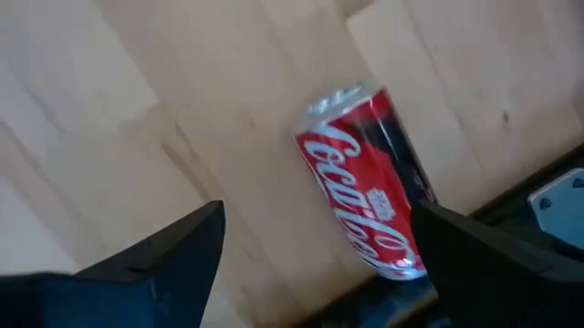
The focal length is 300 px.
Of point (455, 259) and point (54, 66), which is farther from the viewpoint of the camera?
point (54, 66)

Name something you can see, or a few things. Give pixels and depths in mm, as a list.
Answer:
- red cola can (366,205): 179 mm

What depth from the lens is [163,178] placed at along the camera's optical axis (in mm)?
214

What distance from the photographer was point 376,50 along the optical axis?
217 mm

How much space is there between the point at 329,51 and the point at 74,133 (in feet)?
0.611

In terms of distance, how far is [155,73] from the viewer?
20.1 cm

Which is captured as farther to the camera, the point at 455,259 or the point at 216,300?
the point at 216,300

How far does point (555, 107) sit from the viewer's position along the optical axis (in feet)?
0.796

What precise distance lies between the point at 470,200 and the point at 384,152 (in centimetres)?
12.9

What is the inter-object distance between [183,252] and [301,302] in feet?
0.645

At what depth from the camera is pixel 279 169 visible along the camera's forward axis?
0.223m

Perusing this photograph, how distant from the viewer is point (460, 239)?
7.9cm

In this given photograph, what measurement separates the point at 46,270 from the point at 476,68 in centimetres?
35.7

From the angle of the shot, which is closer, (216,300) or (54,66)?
(54,66)

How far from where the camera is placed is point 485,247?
0.070 m

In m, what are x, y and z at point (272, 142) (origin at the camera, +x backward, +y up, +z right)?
(-0.219, 0.017, -0.014)

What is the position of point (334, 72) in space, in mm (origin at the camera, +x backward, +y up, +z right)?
(-216, 68, 31)

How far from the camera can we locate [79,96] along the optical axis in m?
0.198
